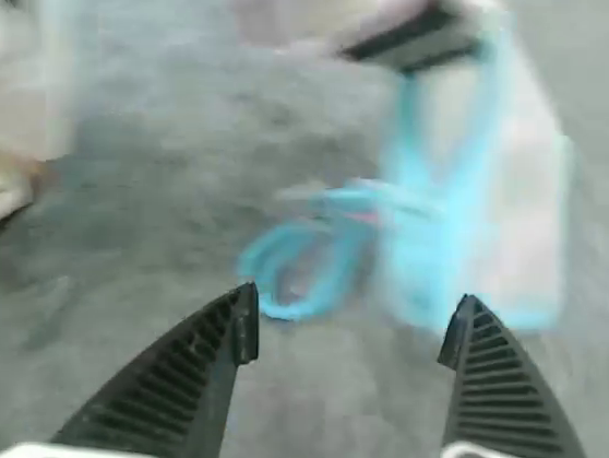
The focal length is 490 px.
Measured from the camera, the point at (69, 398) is 0.213 m away.
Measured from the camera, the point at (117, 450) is 0.079 m away.
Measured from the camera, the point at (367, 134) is 0.294 m away.
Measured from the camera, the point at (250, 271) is 0.252 m away.
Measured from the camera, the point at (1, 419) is 0.203 m away.
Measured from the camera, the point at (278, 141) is 0.275 m away.
